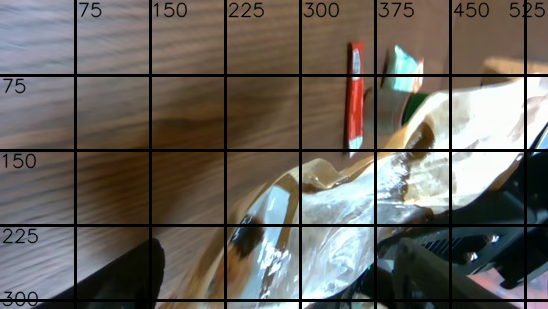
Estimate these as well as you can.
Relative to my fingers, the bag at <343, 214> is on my right.
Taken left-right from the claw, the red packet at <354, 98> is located 4.0 inches right.
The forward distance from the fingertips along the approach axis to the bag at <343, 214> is 1.3 inches.
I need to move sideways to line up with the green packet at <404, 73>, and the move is 8.1 inches right.
